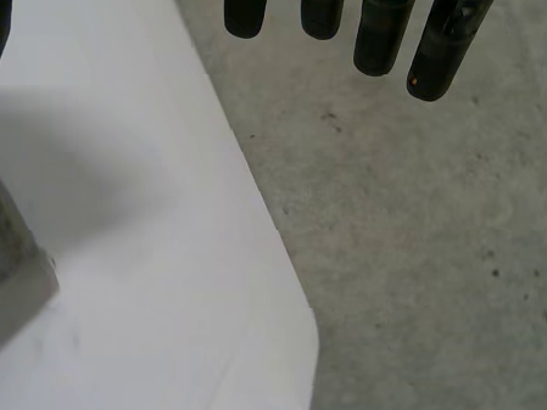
(1) camera to the point at (x=240, y=170) distance pls
Solution: 52.9 cm
(2) Of the point at (x=303, y=297) and the point at (x=249, y=347), which sits deeper in the scene?
Solution: the point at (x=303, y=297)
(3) farther from camera: the point at (x=137, y=6) or the point at (x=525, y=307)?
Solution: the point at (x=525, y=307)
